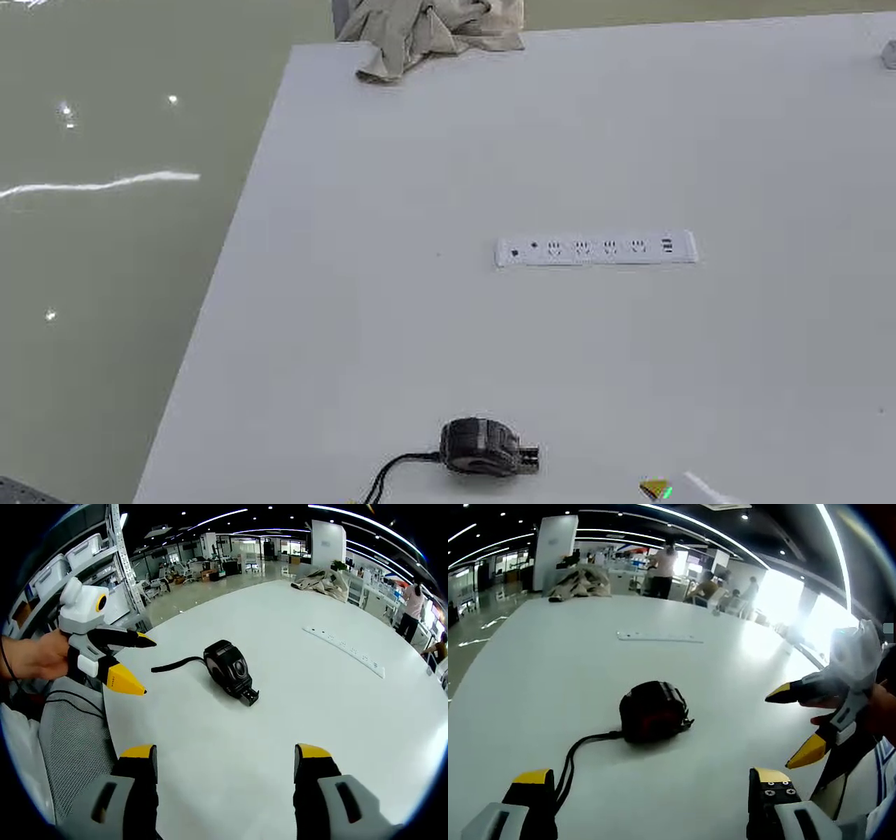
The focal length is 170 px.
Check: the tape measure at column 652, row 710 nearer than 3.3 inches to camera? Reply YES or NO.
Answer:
NO
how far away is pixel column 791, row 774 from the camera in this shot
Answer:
Its depth is about 9.4 inches.
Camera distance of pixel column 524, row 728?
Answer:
It's about 6.9 inches away.
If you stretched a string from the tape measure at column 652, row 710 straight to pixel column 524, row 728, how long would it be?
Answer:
Looks like 8.0 inches.
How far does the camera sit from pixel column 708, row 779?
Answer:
That's 8.1 inches.
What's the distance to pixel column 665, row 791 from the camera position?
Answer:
7.0 inches from the camera.
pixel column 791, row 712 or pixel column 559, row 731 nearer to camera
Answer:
Closer: pixel column 559, row 731
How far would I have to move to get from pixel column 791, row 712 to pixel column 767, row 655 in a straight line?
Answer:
16.2 inches
